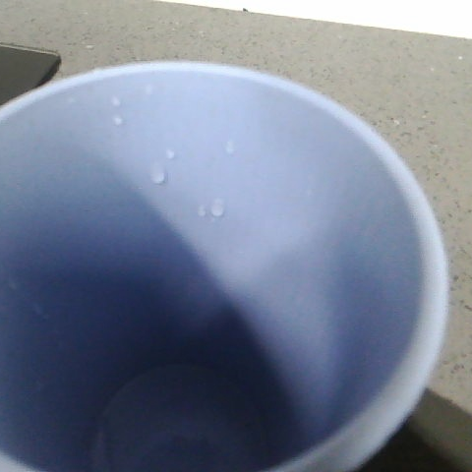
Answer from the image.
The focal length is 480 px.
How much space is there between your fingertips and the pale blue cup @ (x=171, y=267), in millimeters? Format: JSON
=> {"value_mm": 30}
